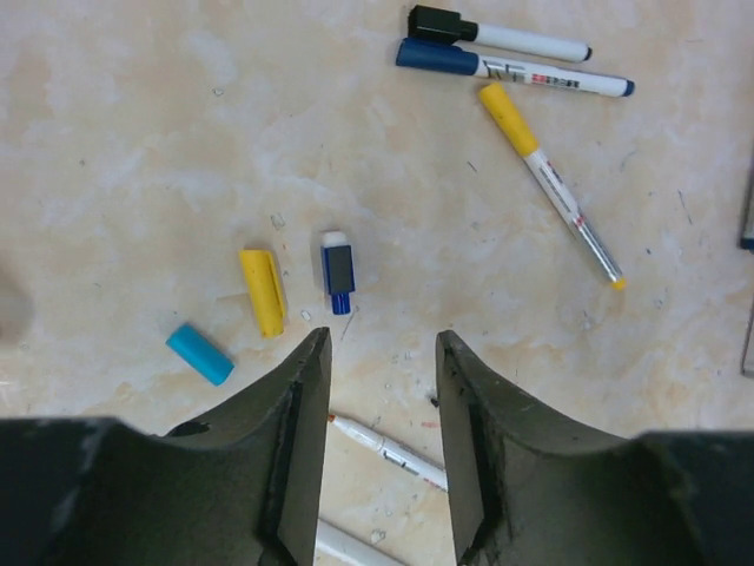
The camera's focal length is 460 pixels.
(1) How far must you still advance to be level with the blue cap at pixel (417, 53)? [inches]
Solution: 5.6 in
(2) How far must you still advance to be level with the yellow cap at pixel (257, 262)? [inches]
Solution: 2.3 in
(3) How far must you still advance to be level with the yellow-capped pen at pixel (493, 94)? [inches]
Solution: 5.6 in
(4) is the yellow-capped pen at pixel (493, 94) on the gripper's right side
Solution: Yes
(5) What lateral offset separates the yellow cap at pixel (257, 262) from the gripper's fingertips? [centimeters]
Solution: Left: 5.8 cm
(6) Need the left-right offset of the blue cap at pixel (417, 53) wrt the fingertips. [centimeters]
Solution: Right: 1.4 cm
